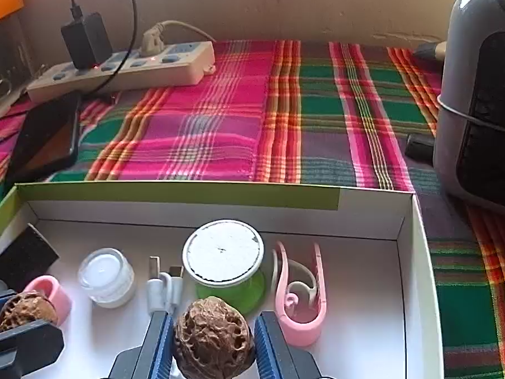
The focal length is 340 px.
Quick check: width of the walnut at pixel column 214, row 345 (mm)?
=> It's about 27 mm across.
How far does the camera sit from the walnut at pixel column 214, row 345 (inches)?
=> Close to 4 in.
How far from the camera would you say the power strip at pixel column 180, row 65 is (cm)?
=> Maybe 32 cm.
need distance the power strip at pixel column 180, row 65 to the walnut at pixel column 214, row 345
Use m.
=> Straight line: 0.30 m.
